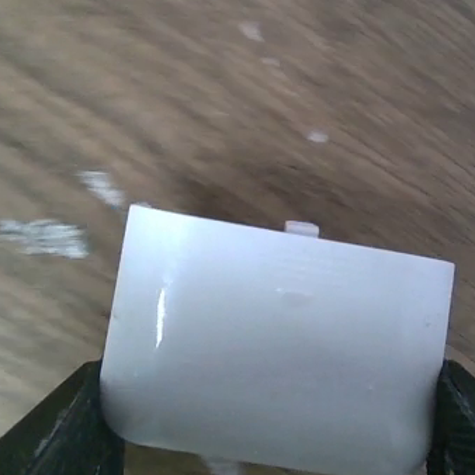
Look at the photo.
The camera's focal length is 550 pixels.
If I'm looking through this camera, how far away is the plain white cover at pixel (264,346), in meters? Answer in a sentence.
From the lens, the plain white cover at pixel (264,346) is about 0.084 meters away.
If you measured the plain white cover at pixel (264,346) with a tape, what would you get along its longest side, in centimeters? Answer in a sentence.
At full length, the plain white cover at pixel (264,346) measures close to 5.1 centimeters.
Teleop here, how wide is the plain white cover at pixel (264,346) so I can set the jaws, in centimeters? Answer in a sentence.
The span of the plain white cover at pixel (264,346) from edge to edge is 3.5 centimeters.
